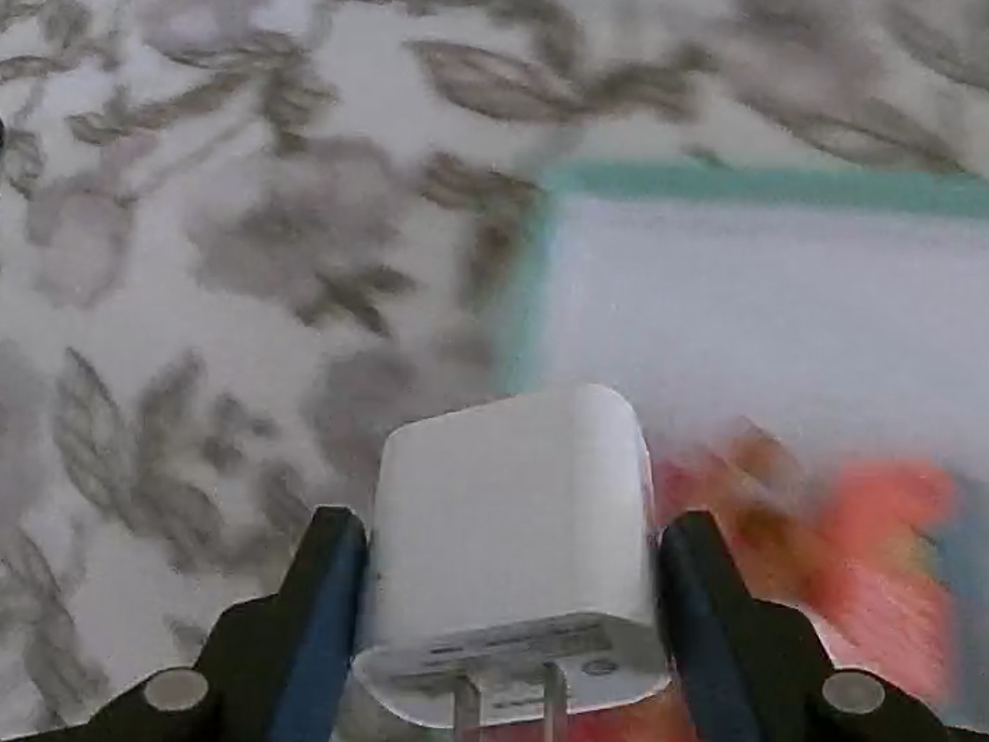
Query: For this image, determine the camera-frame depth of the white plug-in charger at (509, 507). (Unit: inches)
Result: 4 in
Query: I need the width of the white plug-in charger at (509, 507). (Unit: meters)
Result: 0.04 m
